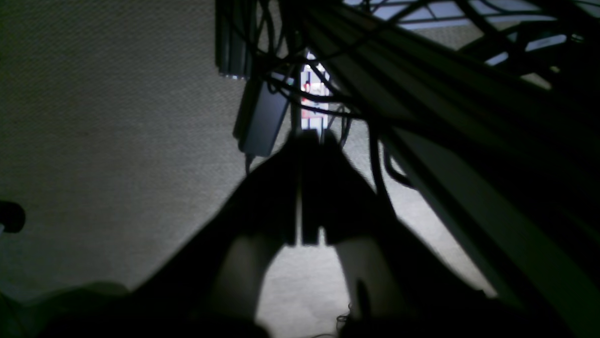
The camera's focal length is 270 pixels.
> How much extra depth does the spot at pixel column 80, row 120 have over the spot at pixel column 65, row 19? A rough figure will do.
10 centimetres.
> How far back from the lens is the spot at pixel column 58, row 49? A rough figure will do.
52 centimetres.
> Tell me: the spot at pixel column 138, row 235 or the spot at pixel column 332, row 311, which is nearer the camera?
The spot at pixel column 138, row 235.
> The spot at pixel column 52, row 92 is how far from the camera? A rough figure will do.
56 centimetres.
> Between the spot at pixel column 58, row 49 and the spot at pixel column 24, row 203, how far is it? A rough figure will do.
44 centimetres.
